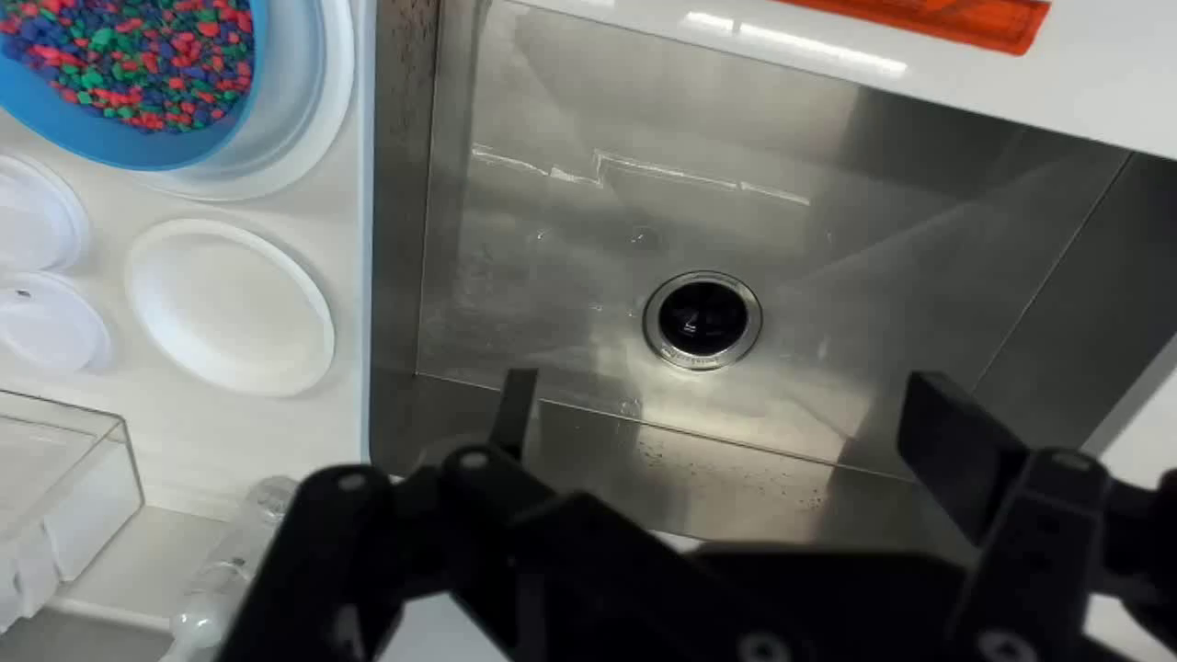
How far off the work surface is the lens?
406mm
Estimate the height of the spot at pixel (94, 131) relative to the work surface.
18mm
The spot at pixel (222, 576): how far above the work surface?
84mm
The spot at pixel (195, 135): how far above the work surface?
15mm
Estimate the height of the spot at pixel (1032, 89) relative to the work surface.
0mm
